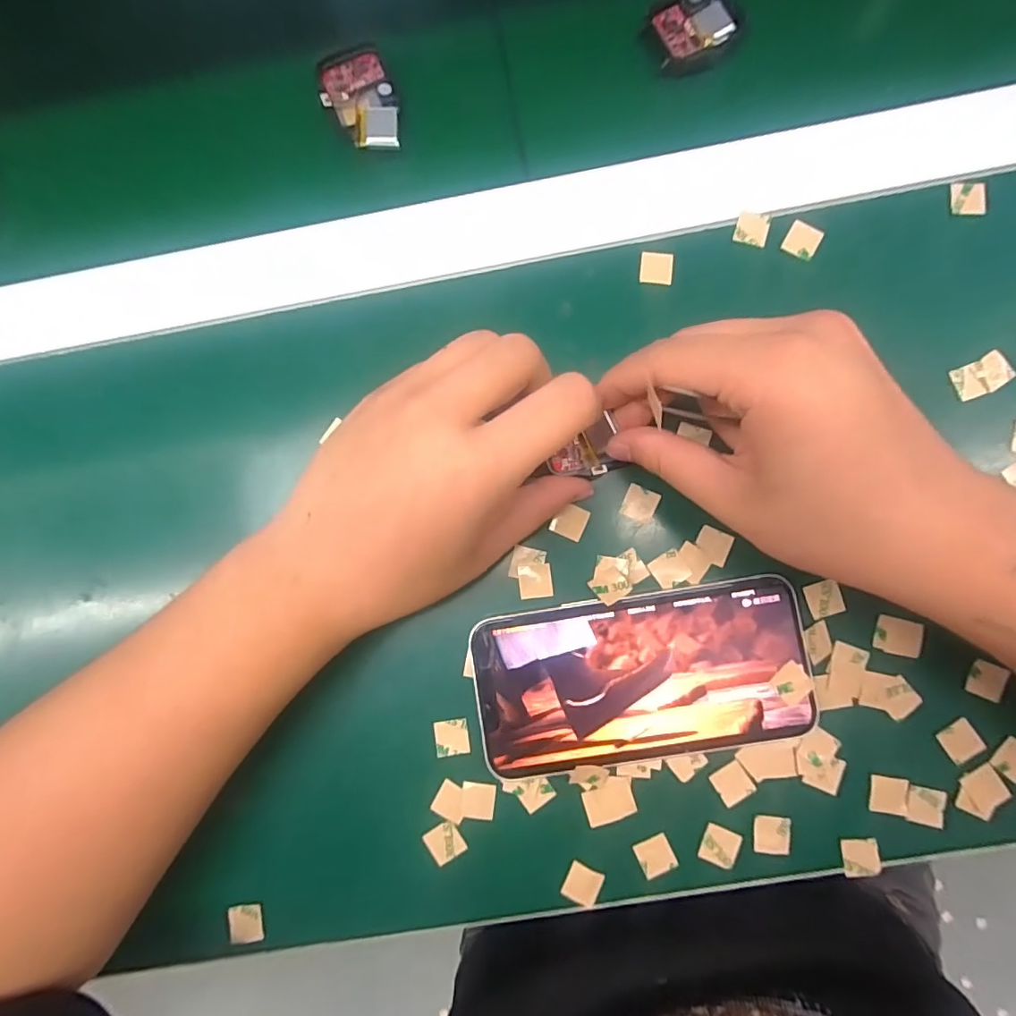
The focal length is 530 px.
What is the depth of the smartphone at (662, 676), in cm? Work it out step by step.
Opposite edges: (478, 704), (806, 653)
Physical span parallel to the image plane ≈ 14.8 cm
Apparent span = √((806 - 478)² + (704 - 653)²) = 332 px
Depth = focal length · physical span / apparent span = 530 · 14.8 / 332 = 23.6 cm
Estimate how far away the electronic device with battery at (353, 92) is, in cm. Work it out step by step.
Opposite edges: (342, 52), (382, 150)
Physical span parallel to the image plane ≈ 5.3 cm
Apparent span = √((382 - 342)² + (150 - 52)²) = 106 px
Depth = focal length · physical span / apparent span = 530 · 5.3 / 106 = 26.5 cm
